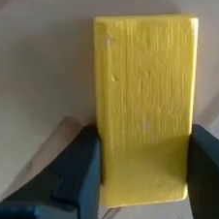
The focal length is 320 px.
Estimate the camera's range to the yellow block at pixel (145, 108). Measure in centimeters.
9.3

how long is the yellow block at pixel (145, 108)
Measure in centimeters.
5.9

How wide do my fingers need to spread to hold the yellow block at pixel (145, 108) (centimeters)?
2.9

